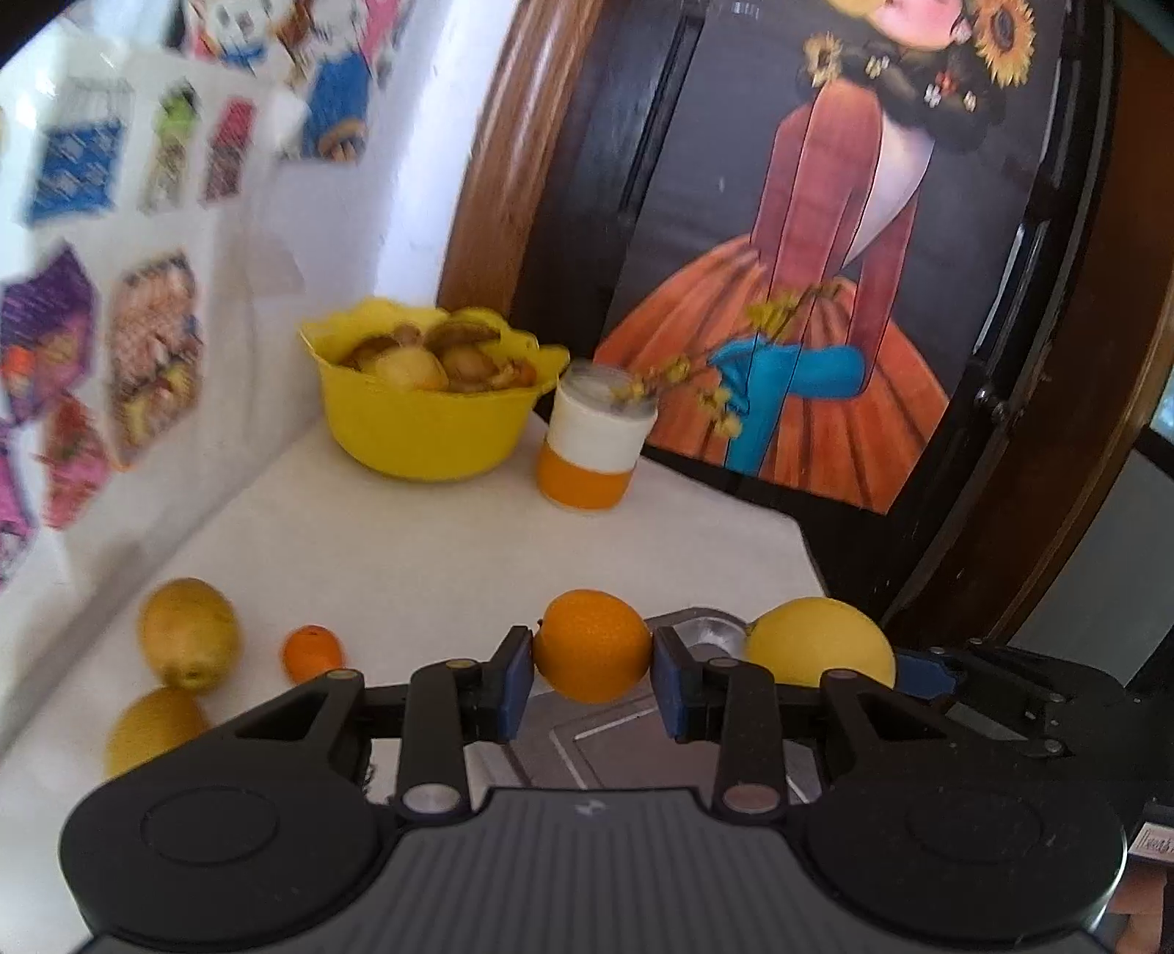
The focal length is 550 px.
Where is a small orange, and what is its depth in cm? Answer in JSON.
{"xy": [593, 643], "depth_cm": 14.1}
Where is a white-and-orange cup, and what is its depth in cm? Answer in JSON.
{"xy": [588, 455], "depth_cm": 41.6}
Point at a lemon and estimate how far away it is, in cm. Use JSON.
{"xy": [805, 637], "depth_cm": 18.1}
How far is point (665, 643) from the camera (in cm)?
13.1
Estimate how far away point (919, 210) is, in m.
0.61
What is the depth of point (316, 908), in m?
0.04
